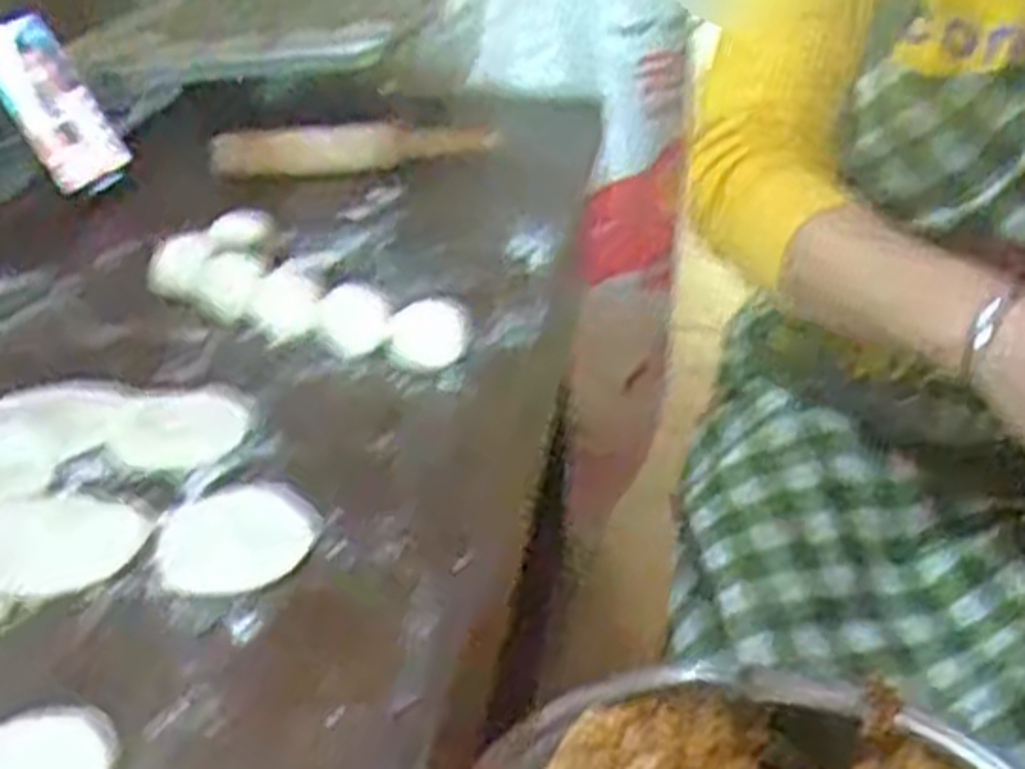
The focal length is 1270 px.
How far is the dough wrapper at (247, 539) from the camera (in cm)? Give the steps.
Edge pixels: (154, 562), (320, 520)
Actual span ≈ 8.2 cm
Apparent span = √((320 − 154)² + (562 − 520)²) = 171 px
Distance = focal length × actual span ÷ apparent span = 1270 × 8.2 ÷ 171 = 60.9 cm
